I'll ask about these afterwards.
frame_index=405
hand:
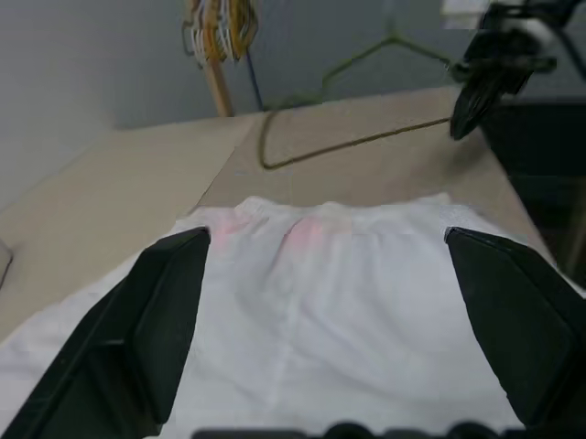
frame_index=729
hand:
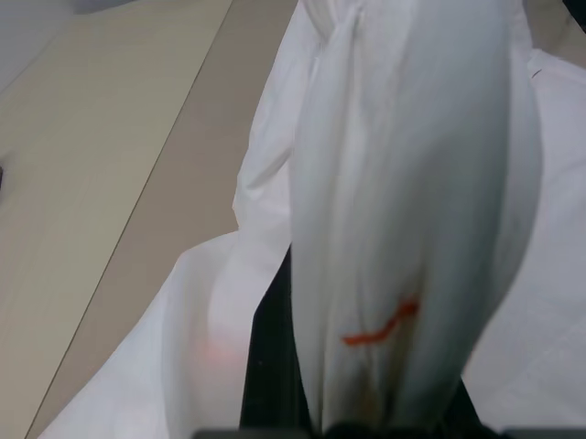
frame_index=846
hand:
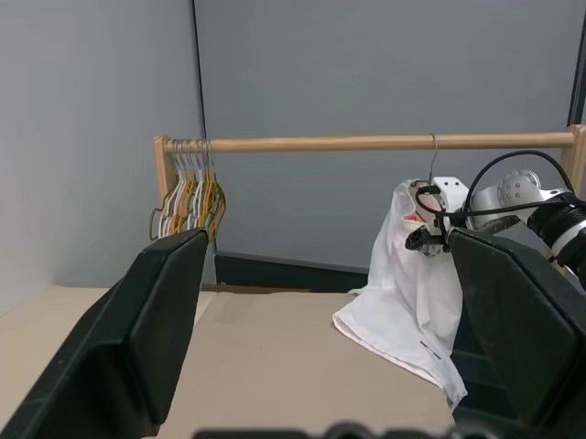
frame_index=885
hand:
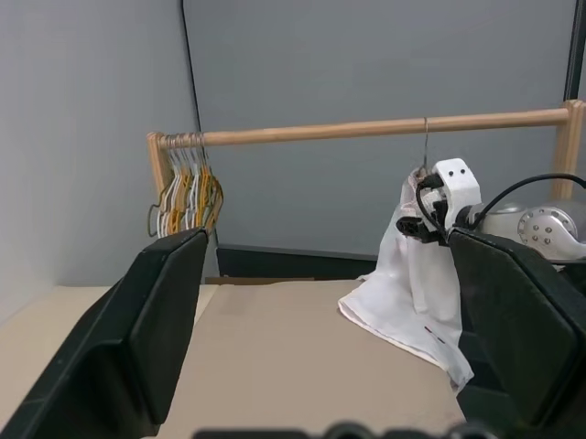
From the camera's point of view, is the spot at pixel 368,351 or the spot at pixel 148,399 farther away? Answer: The spot at pixel 368,351.
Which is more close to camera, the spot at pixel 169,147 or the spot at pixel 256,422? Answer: The spot at pixel 256,422.
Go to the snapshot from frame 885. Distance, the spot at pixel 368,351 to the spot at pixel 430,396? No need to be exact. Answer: Roughly 0.11 m.
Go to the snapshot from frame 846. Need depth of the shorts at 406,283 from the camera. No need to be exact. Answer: Roughly 0.65 m.
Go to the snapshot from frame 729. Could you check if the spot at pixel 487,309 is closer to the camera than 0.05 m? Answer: Nope.
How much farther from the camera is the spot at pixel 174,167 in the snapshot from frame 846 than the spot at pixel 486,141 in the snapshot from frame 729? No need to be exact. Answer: 0.70 m.
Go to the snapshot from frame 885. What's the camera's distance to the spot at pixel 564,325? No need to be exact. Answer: Roughly 0.06 m.
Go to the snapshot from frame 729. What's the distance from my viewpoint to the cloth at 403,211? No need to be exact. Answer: Roughly 0.06 m.
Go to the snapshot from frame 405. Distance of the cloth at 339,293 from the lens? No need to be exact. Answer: Roughly 0.30 m.
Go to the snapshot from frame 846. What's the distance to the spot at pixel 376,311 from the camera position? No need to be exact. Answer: Roughly 0.65 m.
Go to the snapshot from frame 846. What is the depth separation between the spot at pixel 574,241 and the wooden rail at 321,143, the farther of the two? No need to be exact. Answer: Roughly 0.33 m.
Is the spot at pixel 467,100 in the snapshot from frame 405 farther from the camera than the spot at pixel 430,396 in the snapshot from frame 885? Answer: Nope.
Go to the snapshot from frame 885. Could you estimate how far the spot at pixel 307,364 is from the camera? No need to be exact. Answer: Roughly 0.51 m.
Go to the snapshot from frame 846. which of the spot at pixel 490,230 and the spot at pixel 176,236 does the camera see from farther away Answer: The spot at pixel 490,230.
